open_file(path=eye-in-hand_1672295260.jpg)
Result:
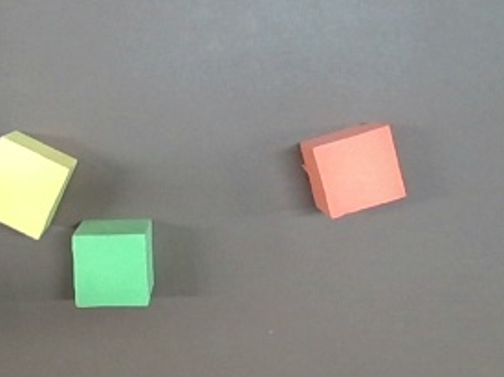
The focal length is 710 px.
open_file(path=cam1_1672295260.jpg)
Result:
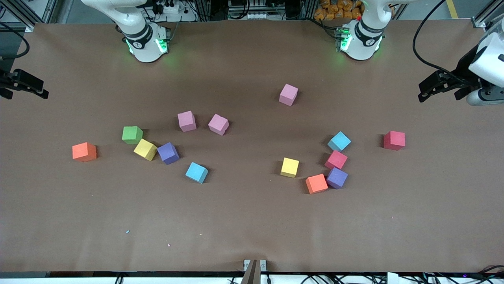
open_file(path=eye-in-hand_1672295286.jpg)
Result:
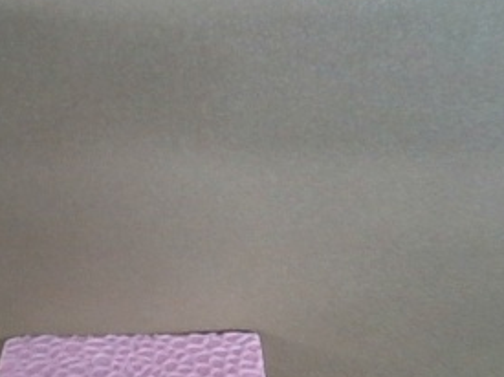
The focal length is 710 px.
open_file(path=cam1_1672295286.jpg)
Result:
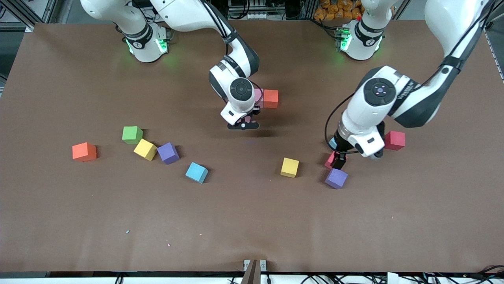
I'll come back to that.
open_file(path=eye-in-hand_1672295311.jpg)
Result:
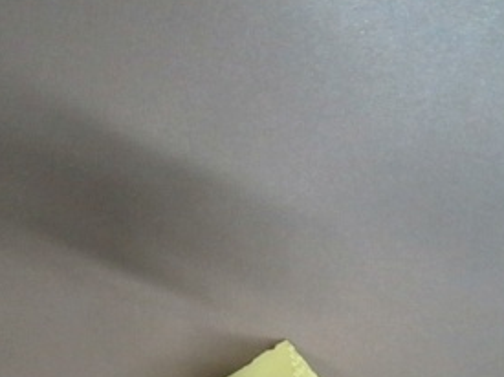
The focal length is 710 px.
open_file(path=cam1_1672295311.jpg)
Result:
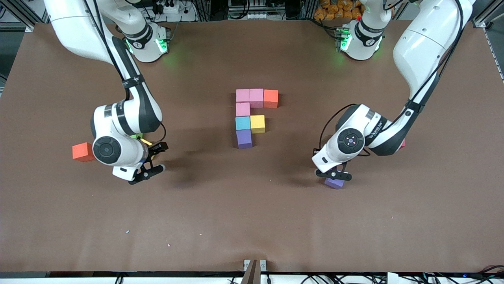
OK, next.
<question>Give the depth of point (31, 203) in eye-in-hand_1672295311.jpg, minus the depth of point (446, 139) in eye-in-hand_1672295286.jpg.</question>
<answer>6.5 cm</answer>
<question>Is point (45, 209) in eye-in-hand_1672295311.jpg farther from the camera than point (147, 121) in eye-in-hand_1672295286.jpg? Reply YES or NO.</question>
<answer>YES</answer>
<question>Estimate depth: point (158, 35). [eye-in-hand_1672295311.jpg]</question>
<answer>21.1 cm</answer>
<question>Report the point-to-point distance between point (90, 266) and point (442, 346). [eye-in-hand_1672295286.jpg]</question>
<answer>8.8 cm</answer>
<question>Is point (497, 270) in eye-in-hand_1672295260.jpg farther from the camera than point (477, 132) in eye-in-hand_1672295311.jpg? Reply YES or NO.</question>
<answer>YES</answer>
